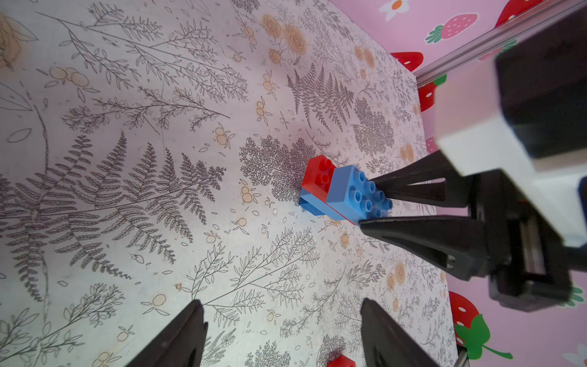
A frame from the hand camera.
Is the red block at (319, 179) on the gripper's right or left side? -> That's right.
What is the remaining forward travel for the fingers to reach the red block at (319, 179), in meters? -> 0.119 meters forward.
